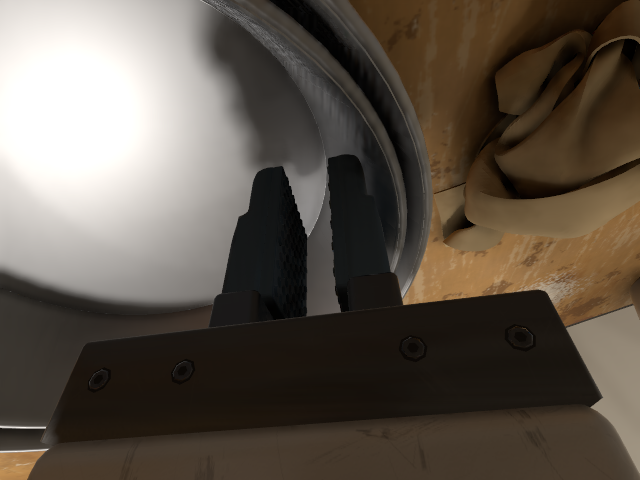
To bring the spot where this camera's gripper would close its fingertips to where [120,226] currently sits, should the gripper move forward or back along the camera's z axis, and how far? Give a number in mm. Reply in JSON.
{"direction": "forward", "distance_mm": 24}

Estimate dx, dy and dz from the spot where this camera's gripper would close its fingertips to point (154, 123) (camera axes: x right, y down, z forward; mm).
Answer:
(-59, -28, -3)

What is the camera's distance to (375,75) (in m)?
0.077

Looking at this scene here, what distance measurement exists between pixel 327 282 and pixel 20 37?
142mm

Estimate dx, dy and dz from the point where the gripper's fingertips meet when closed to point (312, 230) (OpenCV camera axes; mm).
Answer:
(-3, 9, 55)

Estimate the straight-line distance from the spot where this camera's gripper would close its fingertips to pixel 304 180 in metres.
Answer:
0.034

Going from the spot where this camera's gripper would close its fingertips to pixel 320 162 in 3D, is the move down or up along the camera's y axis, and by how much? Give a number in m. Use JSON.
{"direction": "up", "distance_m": 0.021}

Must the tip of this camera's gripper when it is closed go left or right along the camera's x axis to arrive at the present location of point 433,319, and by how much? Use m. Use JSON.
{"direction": "right", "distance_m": 0.022}

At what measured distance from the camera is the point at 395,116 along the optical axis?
0.287 feet

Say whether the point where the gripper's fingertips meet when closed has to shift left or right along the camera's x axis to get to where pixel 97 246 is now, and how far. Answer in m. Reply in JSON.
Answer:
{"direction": "left", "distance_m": 0.100}

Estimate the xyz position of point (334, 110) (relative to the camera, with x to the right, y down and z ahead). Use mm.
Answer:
(4, -40, 107)

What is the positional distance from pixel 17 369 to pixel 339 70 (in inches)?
7.38

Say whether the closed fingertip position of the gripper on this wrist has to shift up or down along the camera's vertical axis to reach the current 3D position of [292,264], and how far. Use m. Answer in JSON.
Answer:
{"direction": "down", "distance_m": 0.022}

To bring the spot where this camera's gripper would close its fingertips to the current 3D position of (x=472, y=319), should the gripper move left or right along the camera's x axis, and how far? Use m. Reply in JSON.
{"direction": "right", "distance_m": 0.029}

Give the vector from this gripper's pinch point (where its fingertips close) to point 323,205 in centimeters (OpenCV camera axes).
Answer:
(0.3, -0.3, 4.4)

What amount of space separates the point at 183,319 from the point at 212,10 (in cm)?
15.9

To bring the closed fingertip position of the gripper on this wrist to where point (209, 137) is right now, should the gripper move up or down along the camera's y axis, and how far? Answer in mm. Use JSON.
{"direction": "up", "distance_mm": 26}

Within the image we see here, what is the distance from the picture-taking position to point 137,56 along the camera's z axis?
111mm

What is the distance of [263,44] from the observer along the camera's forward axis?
11.7cm

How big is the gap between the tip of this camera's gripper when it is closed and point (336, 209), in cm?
3.4
